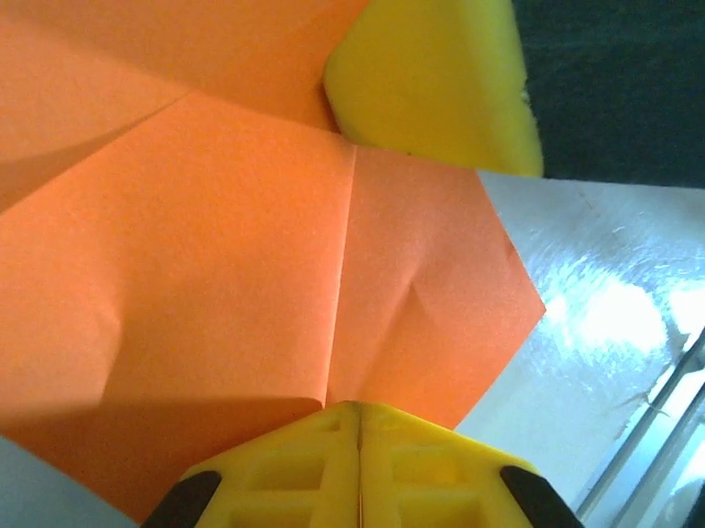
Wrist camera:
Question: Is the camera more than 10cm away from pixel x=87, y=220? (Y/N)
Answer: N

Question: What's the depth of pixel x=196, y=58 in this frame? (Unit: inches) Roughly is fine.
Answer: 3in, roughly.

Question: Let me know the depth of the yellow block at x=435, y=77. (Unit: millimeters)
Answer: Roughly 58mm.

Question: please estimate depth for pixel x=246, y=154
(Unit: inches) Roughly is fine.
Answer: The camera is 3in from pixel x=246, y=154.

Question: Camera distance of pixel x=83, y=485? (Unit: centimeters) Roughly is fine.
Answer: Roughly 7cm from the viewpoint.

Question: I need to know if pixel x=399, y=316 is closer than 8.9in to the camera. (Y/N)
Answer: Y

